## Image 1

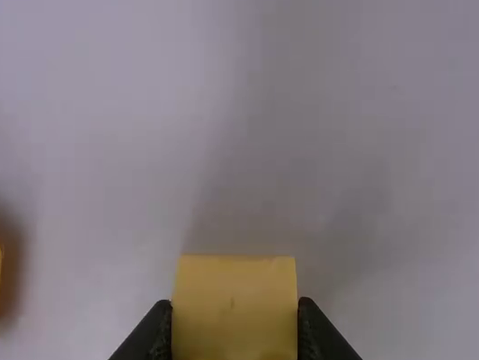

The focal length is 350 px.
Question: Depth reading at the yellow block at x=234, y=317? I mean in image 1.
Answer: 84 mm

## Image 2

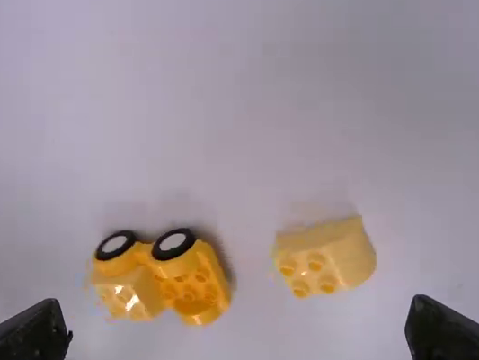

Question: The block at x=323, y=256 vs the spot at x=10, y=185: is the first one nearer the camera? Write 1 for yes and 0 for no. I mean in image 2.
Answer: 1

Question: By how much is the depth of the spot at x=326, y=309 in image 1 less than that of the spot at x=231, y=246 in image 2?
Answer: 116 mm

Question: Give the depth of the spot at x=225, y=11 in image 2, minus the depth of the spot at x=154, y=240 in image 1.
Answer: 54 mm

